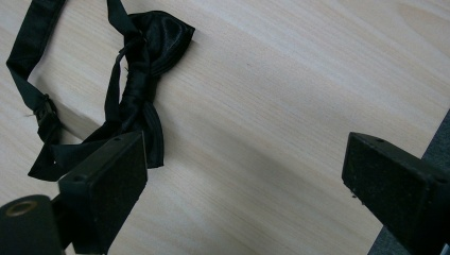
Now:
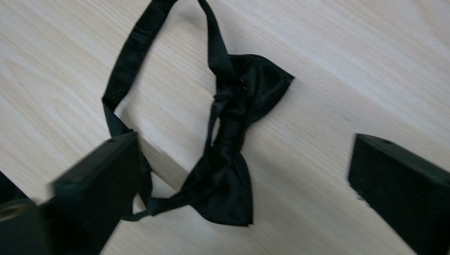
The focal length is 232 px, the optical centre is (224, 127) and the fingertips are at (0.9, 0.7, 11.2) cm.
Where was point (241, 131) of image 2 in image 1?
[149, 83]
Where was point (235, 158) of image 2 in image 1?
[143, 107]
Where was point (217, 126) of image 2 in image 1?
[124, 79]
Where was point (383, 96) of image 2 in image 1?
[279, 41]
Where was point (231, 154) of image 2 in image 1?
[139, 103]
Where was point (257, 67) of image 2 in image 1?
[159, 22]
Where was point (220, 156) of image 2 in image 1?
[127, 106]
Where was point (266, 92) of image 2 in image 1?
[170, 44]
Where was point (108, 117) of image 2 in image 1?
[18, 83]
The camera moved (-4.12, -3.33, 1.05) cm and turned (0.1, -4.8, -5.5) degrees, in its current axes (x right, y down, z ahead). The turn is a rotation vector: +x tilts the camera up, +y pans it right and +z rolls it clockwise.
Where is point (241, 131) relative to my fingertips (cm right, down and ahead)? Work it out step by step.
Match in image 1: (149, 83)
Lens distortion: small
Corrected for the turn = (149, 83) rotated by (-0.1, 4.8, 5.5) degrees = (174, 78)
Parallax in x = 174 - 241 = -67 px
Pixels from centre = 174 - 224 = -50 px
Depth = (focal length * move right - pixels from centre * move ahead) / parallax = (232 * (-4.12) - (-50) * 1.05) / (-67) = (-955.84 - (-52.5)) / (-67) = -903.34 / (-67) = 13.5 cm
Right of the camera = (x - centre x) * depth / focal length = (241 - 224) * 13.5 / 232 = 1.0 cm
Down from the camera = (y - centre y) * depth / focal length = (131 - 127) * 13.5 / 232 = 0.2 cm
Offset = (right, down, depth) - fingertips = (1.0, 0.2, 13.5) - (0.9, 0.7, 11.2) = (0.1, -0.5, 2.3) cm
Between the fingers? no
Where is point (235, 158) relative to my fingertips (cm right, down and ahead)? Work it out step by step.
Match in image 1: (143, 107)
Lens distortion: small
Corrected for the turn = (143, 107) rotated by (-0.1, 4.8, 5.5) degrees = (166, 101)
Parallax in x = 166 - 235 = -69 px
Pixels from centre = 166 - 224 = -58 px
Depth = (focal length * move right - pixels from centre * move ahead) / parallax = (232 * (-4.12) - (-58) * 1.05) / (-69) = (-955.84 - (-60.9)) / (-69) = -894.94 / (-69) = 13.0 cm
Right of the camera = (x - centre x) * depth / focal length = (235 - 224) * 13.0 / 232 = 0.6 cm
Down from the camera = (y - centre y) * depth / focal length = (158 - 127) * 13.0 / 232 = 1.7 cm
Offset = (right, down, depth) - fingertips = (0.6, 1.7, 13.0) - (0.9, 0.7, 11.2) = (-0.3, 1.0, 1.8) cm
Between the fingers? maybe
